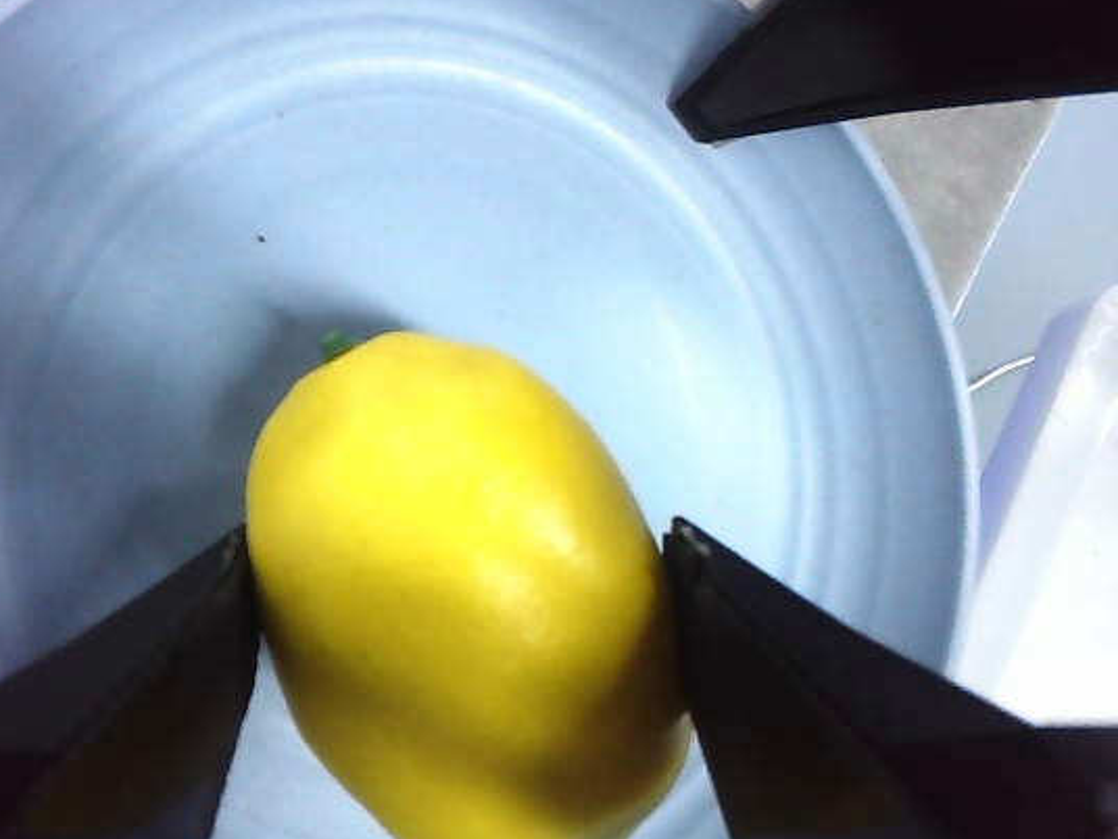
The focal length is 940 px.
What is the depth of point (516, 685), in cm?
10.7
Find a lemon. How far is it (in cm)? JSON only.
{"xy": [466, 604], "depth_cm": 10.7}
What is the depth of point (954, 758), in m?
0.07
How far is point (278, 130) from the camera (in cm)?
19.1
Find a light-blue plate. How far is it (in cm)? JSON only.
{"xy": [295, 107], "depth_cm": 19.0}
